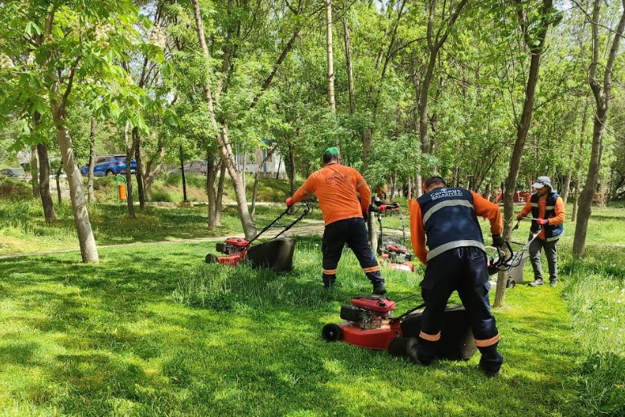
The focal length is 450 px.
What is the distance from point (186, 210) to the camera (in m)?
22.2

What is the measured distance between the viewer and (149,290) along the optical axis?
22.0 ft

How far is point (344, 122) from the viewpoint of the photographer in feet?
30.0

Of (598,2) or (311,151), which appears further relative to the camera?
(311,151)

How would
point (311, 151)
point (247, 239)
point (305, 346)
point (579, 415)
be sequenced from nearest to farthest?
point (579, 415) < point (305, 346) < point (247, 239) < point (311, 151)

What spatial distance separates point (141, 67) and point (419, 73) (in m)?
11.2

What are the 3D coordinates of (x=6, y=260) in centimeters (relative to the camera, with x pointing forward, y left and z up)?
(957, 654, -111)

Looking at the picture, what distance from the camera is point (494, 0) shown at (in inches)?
206

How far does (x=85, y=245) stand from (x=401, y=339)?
6.86 meters

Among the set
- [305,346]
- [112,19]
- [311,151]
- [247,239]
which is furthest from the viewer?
[311,151]

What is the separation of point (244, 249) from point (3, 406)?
490cm

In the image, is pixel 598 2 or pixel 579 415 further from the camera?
pixel 598 2

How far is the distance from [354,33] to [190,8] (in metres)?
6.12

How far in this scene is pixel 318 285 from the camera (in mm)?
6738

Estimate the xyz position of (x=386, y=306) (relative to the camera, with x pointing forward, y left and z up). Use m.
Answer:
(4.60, -0.76, -1.00)

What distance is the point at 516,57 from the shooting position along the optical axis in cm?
552

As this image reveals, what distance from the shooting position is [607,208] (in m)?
42.2

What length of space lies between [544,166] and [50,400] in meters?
24.0

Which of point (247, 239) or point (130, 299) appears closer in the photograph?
point (130, 299)

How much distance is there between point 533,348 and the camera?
4.61 metres

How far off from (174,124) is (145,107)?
525mm

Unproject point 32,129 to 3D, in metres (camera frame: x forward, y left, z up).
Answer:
(6.89, 4.30, 1.22)

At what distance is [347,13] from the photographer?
9023mm
